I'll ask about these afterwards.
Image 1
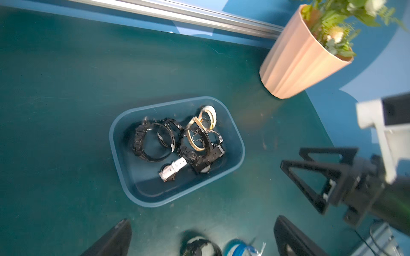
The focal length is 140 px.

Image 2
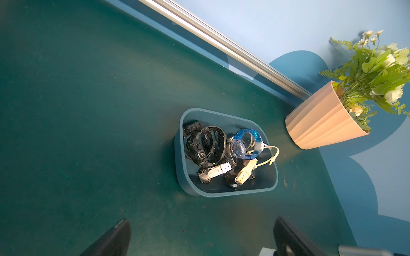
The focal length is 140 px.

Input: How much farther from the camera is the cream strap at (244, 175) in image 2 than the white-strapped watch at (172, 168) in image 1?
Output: 5.7 cm.
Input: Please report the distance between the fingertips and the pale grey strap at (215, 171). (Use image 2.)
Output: 17.4 cm.
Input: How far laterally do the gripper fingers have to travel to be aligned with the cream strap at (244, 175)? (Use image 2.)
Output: Right 8.9 cm.
